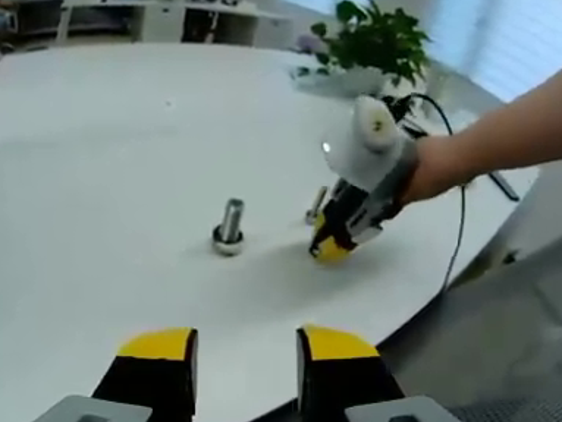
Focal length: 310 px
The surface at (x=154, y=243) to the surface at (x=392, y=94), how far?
approximately 110.8 cm
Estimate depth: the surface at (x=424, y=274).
approximately 42.3 cm
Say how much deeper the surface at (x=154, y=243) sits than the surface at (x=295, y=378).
approximately 7.2 cm
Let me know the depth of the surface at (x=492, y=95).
approximately 200.1 cm
